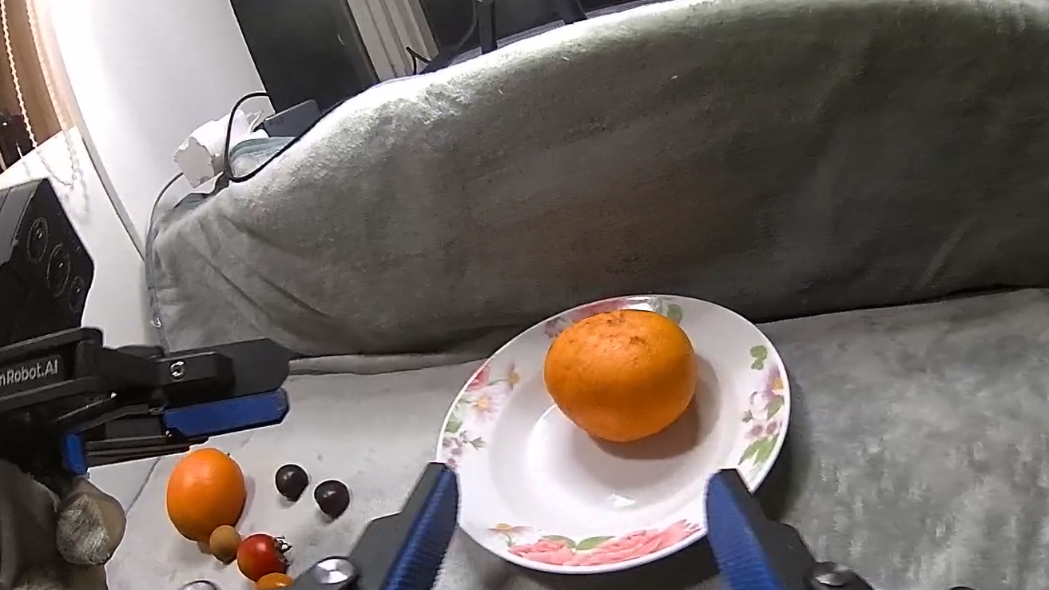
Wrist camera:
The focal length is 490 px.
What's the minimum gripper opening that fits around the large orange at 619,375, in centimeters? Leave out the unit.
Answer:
7.0
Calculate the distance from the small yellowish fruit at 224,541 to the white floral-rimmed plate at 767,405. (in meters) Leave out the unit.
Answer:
0.353
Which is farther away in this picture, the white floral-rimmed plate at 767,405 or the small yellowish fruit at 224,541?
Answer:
small yellowish fruit
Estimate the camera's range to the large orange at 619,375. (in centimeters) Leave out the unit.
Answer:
21.7
